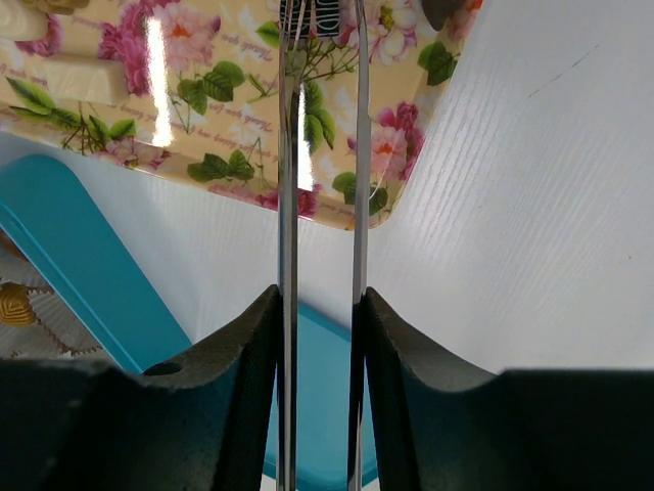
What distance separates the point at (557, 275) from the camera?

approximately 0.255 metres

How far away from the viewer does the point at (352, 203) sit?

approximately 0.236 metres

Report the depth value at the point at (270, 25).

approximately 0.190 metres

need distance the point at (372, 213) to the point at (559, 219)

approximately 0.112 metres

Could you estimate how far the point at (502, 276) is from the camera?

approximately 0.258 metres

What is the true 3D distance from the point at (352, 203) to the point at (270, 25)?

approximately 0.101 metres

